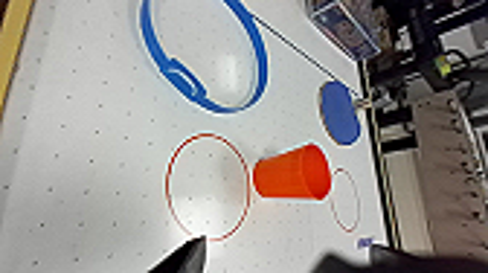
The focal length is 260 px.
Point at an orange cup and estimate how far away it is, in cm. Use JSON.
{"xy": [291, 175], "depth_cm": 31.1}
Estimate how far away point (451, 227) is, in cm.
159.8
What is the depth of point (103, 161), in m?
0.234
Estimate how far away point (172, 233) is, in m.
0.264
